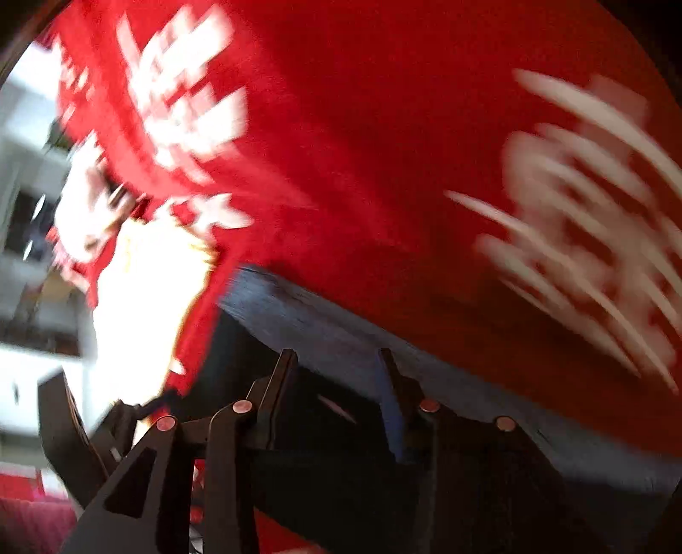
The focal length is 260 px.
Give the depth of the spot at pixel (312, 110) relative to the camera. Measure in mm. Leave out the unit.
122
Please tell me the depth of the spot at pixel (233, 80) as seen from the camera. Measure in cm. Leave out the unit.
12.0
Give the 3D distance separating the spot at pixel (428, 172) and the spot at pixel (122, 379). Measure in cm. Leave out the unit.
52.4
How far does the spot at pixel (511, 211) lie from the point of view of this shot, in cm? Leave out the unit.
11.6
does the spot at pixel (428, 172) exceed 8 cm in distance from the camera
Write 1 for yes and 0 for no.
1
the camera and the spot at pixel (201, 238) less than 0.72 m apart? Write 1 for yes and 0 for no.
1
